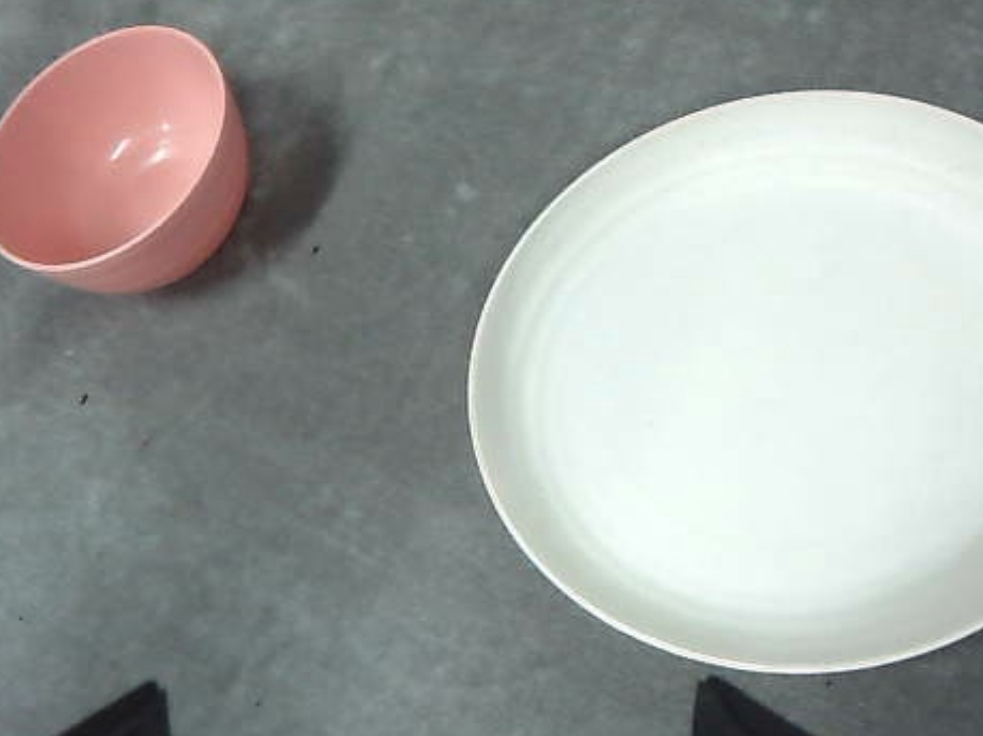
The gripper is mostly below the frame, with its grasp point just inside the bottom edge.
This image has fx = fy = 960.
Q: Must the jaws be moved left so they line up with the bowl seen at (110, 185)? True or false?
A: True
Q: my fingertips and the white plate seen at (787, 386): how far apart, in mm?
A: 242mm
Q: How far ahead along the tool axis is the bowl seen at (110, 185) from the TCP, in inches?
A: 14.4in
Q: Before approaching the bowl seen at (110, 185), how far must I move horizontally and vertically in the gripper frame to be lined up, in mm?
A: Left by 148mm / up by 37mm
